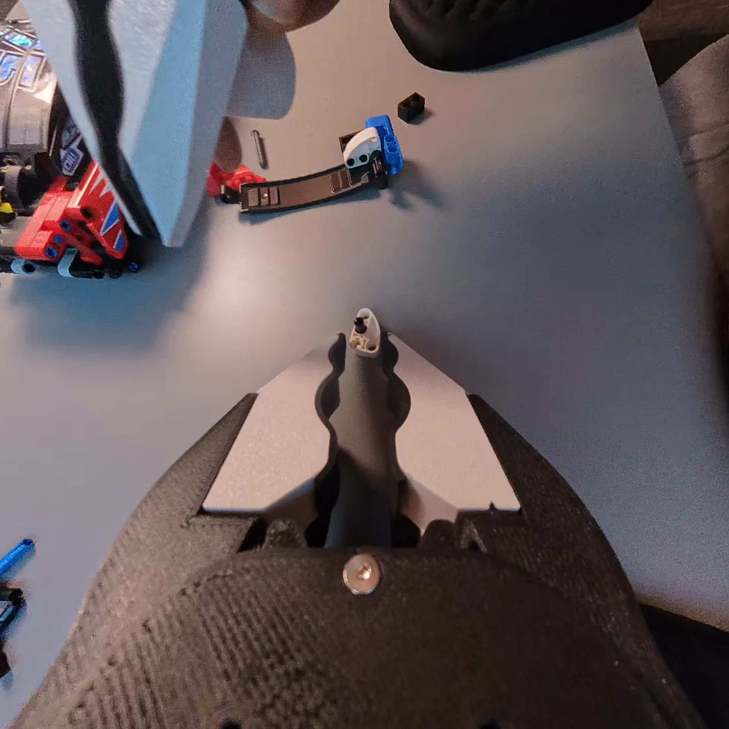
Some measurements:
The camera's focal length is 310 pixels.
Input: Would you say the spot at pixel (714, 447) or the spot at pixel (178, 243) is farther from the camera?
Output: spot at pixel (714, 447)
Input: Would you say the spot at pixel (701, 292) or the spot at pixel (27, 296) is farther from the camera?
Output: spot at pixel (27, 296)
Input: Would you say the spot at pixel (275, 497) or the spot at pixel (119, 257) is farther from the camera?
Output: spot at pixel (119, 257)
Input: Between the spot at pixel (178, 243) and the spot at pixel (701, 292), how far is it? In millimetres, please.
Output: 237
Input: Distance of the spot at pixel (141, 469) from the lens? In millimetres, please.
Output: 153
Input: Distance from the spot at pixel (714, 447) to the spot at pixel (275, 497)? In millimetres, please.
Output: 181
